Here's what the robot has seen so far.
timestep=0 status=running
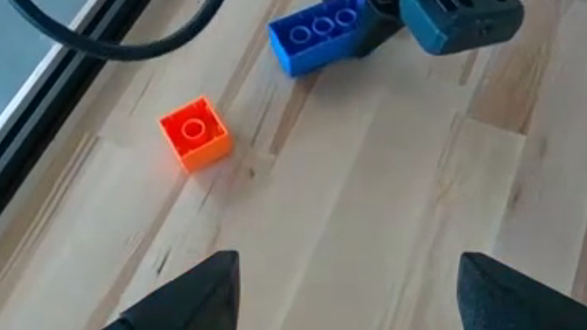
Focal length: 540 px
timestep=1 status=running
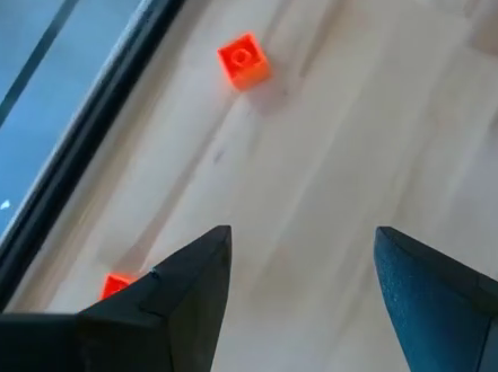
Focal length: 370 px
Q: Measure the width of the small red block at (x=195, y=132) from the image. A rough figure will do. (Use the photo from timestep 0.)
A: 0.03 m.
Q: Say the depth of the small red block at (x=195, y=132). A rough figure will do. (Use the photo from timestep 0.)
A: 0.32 m.
